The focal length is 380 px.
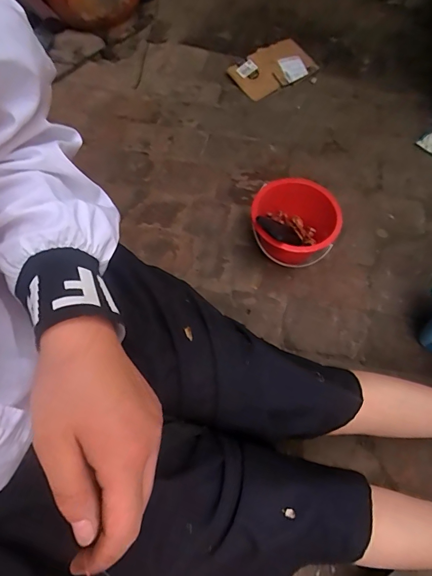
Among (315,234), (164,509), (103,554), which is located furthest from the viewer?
(315,234)

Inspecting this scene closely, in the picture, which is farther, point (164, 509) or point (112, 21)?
point (112, 21)

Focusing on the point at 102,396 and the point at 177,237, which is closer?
the point at 102,396

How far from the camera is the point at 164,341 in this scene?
475mm

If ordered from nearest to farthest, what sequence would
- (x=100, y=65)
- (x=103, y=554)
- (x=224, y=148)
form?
(x=103, y=554) < (x=224, y=148) < (x=100, y=65)

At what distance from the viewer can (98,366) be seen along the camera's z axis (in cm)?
23.2

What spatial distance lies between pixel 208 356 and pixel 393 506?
323mm

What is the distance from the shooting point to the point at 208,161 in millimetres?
1055

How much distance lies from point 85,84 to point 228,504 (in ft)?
3.98

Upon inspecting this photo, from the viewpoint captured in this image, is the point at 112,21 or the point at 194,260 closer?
the point at 194,260

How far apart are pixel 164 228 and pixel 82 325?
2.236 feet

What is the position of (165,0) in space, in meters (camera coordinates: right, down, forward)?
(-0.177, -1.010, 1.349)

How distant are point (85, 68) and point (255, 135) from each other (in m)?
0.60

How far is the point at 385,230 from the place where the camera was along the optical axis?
2.932ft

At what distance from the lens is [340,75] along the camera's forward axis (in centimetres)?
106.0

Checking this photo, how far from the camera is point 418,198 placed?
0.93 meters

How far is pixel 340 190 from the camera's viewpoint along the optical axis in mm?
953

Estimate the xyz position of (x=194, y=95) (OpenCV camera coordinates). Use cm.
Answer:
(-6.5, -57.8, 115.3)

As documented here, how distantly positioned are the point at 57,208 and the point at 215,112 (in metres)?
0.97

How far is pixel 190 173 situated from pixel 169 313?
62.4 cm

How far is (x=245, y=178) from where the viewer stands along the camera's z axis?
3.220 ft

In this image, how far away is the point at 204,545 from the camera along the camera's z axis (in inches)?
15.64

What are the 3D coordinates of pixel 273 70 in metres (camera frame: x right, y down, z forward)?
(0.167, -0.633, 1.119)
